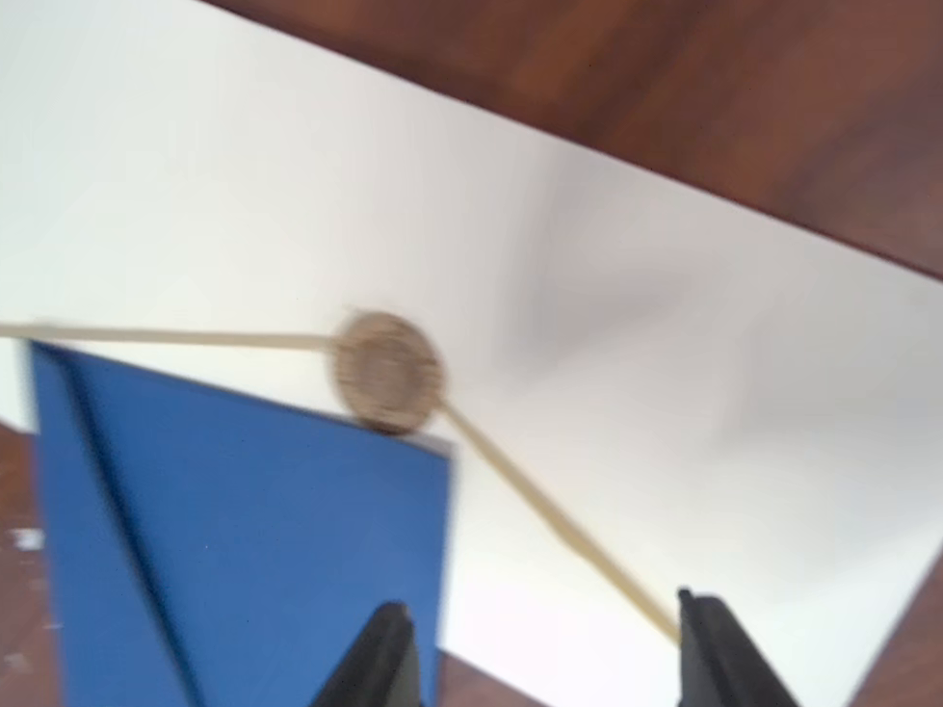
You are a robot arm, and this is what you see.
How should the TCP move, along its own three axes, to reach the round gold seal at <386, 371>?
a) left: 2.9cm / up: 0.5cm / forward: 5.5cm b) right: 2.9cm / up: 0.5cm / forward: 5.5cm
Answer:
a)
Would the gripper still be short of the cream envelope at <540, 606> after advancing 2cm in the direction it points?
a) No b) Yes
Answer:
b)
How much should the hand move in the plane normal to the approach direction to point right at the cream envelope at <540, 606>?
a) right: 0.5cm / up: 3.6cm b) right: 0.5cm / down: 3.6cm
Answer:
b)
